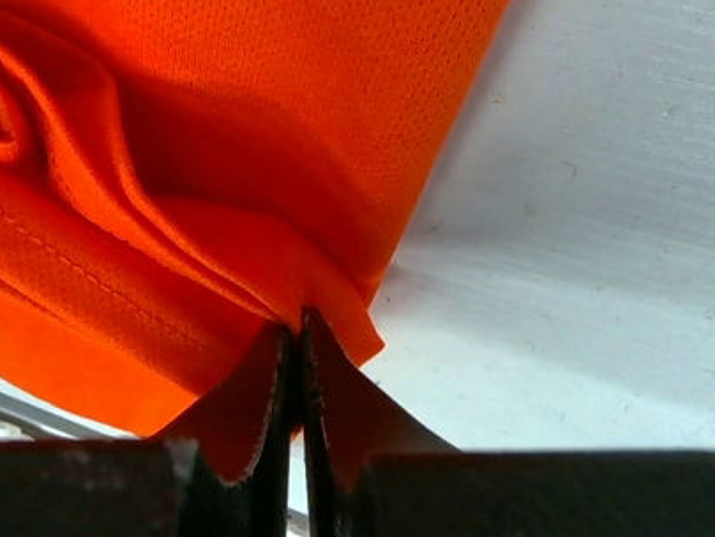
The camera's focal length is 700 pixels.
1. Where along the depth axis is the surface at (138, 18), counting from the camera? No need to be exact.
0.11 meters
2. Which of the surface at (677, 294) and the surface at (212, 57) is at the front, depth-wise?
the surface at (212, 57)
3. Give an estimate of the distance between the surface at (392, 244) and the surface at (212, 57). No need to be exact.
0.05 meters
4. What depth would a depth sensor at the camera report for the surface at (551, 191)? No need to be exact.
0.13 meters
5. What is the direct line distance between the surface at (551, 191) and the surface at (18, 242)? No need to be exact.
0.10 meters
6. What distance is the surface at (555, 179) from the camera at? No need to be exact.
0.12 meters
